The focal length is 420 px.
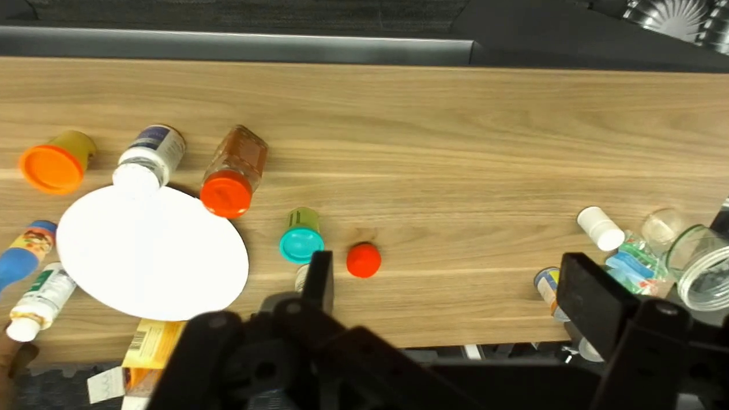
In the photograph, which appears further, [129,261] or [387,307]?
[387,307]

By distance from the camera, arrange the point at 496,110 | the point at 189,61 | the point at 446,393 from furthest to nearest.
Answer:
the point at 496,110, the point at 189,61, the point at 446,393

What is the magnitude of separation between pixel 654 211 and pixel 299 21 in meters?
1.172

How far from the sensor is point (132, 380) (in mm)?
565

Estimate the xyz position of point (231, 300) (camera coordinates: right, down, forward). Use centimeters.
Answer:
(-17.7, 12.7, 56.4)

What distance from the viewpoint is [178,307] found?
578 millimetres

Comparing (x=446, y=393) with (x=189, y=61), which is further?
(x=189, y=61)

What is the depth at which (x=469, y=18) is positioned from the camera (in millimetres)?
1317

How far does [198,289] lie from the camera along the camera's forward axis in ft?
1.882

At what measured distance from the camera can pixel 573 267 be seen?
0.147 m

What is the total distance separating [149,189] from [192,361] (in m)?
0.344

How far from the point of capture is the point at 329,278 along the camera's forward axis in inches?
5.45

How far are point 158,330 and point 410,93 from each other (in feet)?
1.512

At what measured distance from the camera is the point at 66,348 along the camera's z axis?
2.039ft

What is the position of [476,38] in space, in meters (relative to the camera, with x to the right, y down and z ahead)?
(0.320, -0.475, 1.208)

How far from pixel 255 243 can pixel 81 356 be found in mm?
346

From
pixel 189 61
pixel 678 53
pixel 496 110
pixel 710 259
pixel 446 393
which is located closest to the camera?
pixel 446 393

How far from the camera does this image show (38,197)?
0.480 metres

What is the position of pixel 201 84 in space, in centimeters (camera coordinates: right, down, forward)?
(-16.4, -12.1, 42.8)

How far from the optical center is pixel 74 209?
0.468m

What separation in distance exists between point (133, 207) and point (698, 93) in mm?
660

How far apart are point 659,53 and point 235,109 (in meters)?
0.640
